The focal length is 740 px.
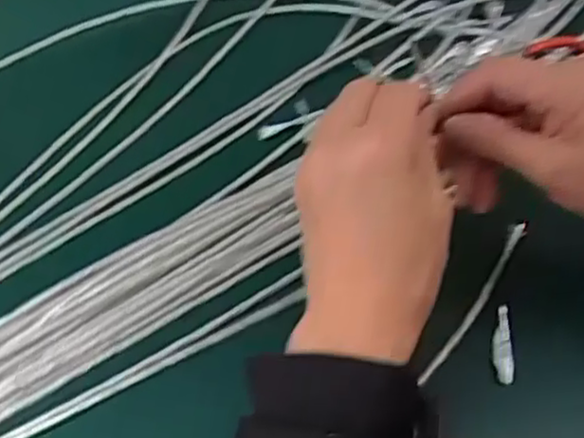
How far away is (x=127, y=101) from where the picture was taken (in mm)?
527

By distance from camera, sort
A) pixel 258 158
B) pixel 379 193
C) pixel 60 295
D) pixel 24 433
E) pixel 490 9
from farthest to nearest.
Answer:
pixel 490 9, pixel 258 158, pixel 60 295, pixel 24 433, pixel 379 193

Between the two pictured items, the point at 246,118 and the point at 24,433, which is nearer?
the point at 24,433

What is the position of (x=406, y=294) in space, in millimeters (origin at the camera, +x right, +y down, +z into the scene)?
(48, 32, 314)

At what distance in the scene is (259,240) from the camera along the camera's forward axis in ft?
1.466

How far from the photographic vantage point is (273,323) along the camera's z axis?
42.4 cm

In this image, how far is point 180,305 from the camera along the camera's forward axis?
1.399 feet

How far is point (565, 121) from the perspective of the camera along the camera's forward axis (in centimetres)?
35.7

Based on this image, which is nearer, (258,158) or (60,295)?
(60,295)

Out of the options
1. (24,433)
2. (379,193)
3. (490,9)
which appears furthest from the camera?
(490,9)

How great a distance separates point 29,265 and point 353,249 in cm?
23.4

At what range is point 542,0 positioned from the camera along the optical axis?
0.550 metres

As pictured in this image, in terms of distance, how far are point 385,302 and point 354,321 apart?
15 millimetres

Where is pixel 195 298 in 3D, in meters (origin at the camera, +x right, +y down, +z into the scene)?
(-0.056, 0.046, 0.430)

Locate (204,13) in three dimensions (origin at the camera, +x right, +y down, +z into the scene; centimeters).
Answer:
(-6.9, -16.1, 57.9)

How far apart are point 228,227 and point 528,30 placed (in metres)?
0.270

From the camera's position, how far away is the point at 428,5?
22.14 inches

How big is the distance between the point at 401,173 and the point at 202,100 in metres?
0.246

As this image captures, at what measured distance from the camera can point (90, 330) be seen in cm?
41.3

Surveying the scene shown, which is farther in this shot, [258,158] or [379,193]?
[258,158]

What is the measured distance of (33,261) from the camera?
453 mm

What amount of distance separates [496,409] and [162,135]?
0.282 meters

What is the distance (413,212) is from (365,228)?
2.3cm
